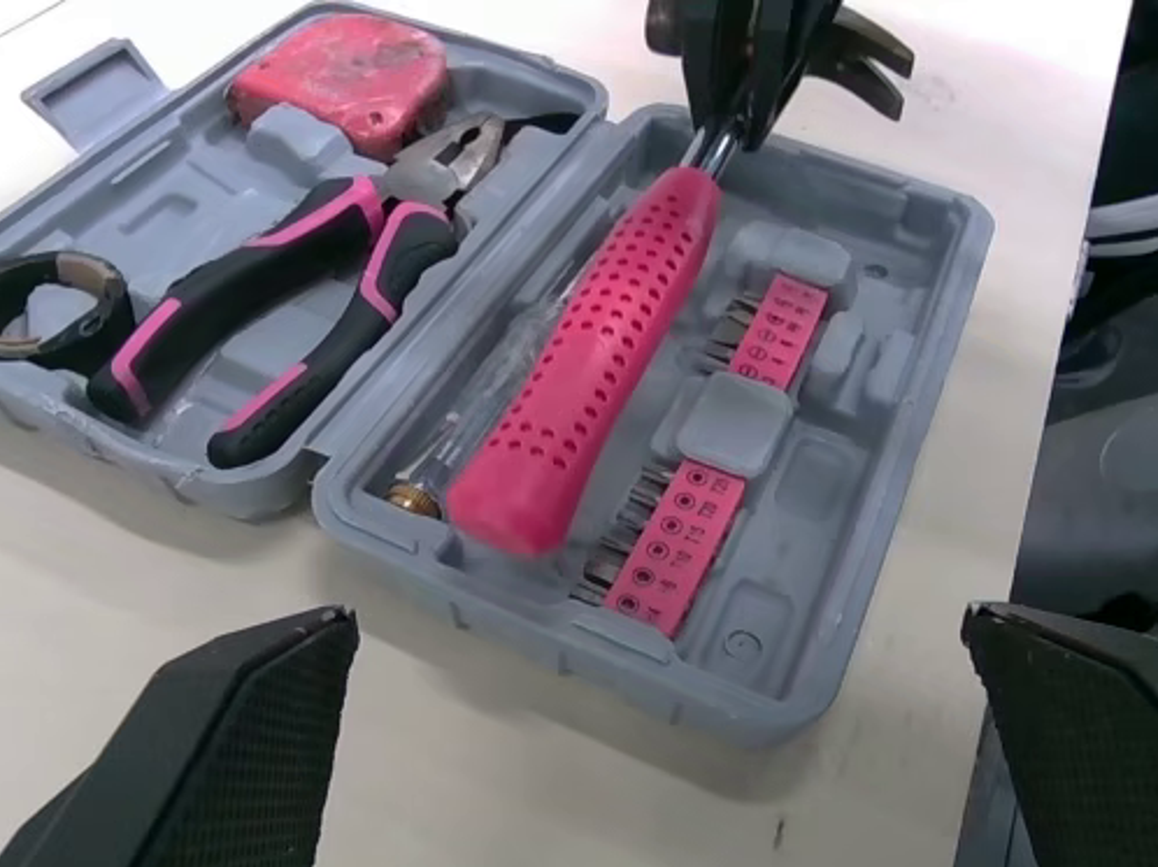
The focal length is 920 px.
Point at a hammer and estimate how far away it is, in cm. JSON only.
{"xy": [582, 349], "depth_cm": 18.7}
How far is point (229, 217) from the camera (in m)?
0.26
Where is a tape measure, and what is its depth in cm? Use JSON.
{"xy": [340, 66], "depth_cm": 29.8}
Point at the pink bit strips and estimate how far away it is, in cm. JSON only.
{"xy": [698, 500], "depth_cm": 21.1}
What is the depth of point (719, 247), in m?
0.27
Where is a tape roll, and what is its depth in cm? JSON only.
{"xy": [26, 301], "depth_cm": 24.7}
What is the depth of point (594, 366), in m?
0.18
